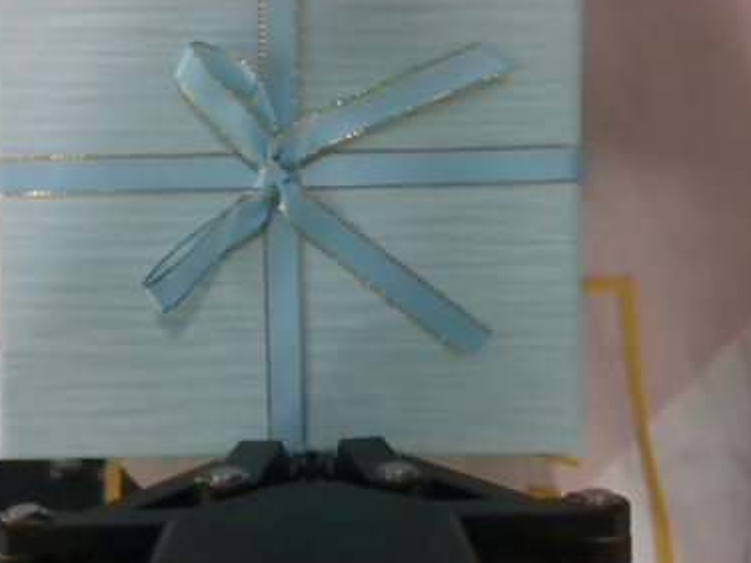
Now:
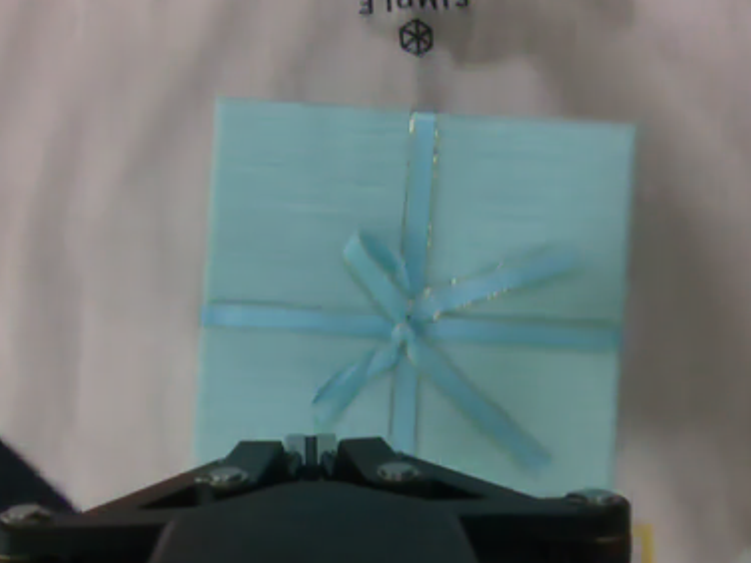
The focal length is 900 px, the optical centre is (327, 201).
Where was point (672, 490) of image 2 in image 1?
[658, 239]
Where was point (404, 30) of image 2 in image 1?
out of view
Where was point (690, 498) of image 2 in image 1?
[682, 249]
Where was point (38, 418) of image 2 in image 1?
out of view
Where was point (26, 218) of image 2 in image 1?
out of view
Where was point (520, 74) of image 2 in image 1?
out of view
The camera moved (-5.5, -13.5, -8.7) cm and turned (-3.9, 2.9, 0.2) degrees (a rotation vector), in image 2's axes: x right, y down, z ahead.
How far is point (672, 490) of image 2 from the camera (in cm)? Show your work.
Same point in image 1: (658, 239)
Lens distortion: small
Corrected for the turn = (658, 239) rotated by (3.9, -2.9, -0.2) degrees = (607, 177)
Shift in y = 177 - 490 = -313 px
Pixels from centre = 177 - 201 = -24 px
Depth = (focal length × move down - pixels from centre × move ahead) / shift = (900 × (-13.5) - (-24) × (-8.7)) / (-313) = (-12150 - 208.8) / (-313) = -12358.8 / (-313) = 39.5 cm
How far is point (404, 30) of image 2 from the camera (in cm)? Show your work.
Same point in image 1: out of view, so can't triangulate
Depth ≈ 43.5 cm
